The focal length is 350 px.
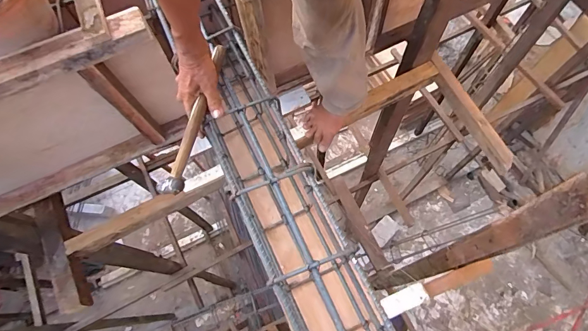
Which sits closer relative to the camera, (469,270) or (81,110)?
(81,110)

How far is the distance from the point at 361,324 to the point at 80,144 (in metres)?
0.843

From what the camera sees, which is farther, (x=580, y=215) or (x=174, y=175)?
(x=174, y=175)

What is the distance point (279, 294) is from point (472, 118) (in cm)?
81.3

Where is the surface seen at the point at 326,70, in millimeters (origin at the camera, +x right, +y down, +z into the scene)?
(75, -217, 794)

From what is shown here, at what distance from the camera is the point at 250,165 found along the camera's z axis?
1.028 meters

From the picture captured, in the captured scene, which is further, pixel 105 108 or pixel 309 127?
pixel 309 127

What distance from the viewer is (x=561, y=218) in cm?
48.1

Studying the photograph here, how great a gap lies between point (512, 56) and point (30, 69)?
1749 mm

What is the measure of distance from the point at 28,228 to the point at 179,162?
65.9 cm

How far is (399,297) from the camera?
85.9 cm

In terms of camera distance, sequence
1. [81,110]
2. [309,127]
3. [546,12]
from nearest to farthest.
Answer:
[81,110]
[309,127]
[546,12]

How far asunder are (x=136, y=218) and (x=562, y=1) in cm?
159.0

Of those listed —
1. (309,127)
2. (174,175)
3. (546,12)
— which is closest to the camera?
(174,175)

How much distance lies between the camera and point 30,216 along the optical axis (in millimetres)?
956

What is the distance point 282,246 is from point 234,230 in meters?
1.254

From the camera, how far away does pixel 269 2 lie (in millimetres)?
897

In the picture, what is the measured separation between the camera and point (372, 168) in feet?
6.482

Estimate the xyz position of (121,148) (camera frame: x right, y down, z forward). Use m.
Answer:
(-0.477, -0.049, 0.988)

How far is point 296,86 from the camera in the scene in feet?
3.413

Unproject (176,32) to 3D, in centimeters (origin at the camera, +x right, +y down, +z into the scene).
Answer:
(-17.8, -20.3, 53.6)

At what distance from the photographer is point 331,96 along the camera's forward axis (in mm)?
874

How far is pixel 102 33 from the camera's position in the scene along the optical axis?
0.636 metres
